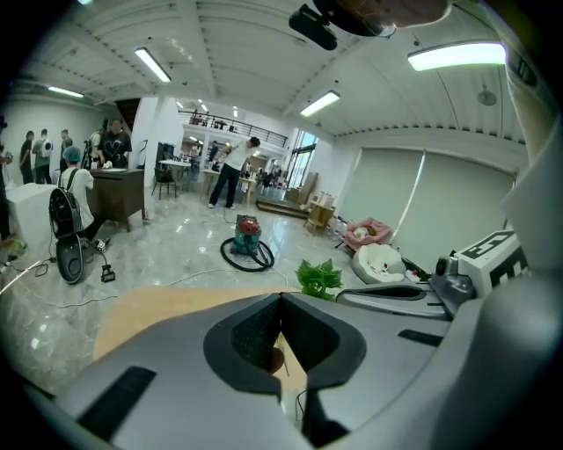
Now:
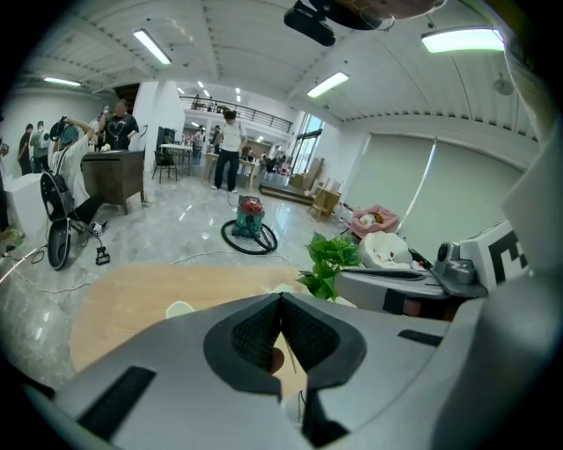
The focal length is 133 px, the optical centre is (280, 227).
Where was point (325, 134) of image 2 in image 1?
[318, 149]
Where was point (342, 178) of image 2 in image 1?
[336, 193]
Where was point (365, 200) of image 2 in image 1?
[358, 214]
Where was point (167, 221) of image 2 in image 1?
[168, 240]
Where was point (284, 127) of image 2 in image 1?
[279, 142]
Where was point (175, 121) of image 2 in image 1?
[174, 137]
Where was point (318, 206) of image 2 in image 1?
[313, 220]
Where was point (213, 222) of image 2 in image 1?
[212, 240]
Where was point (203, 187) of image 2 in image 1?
[202, 204]
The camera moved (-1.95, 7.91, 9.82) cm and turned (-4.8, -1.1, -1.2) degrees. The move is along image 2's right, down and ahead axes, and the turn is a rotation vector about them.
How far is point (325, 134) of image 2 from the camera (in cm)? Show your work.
Same point in image 1: (318, 149)
Lens distortion: too large to triangulate
Estimated depth ≈ 408.7 cm
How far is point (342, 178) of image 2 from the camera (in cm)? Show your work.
Same point in image 1: (336, 193)
Lens distortion: small
With the camera's turn undone = (336, 193) rotated by (4.8, 1.1, 1.2) degrees = (341, 182)
Disparity in y = 182 - 178 = 4 px, too small to triangulate
Estimated depth ≈ 337.6 cm
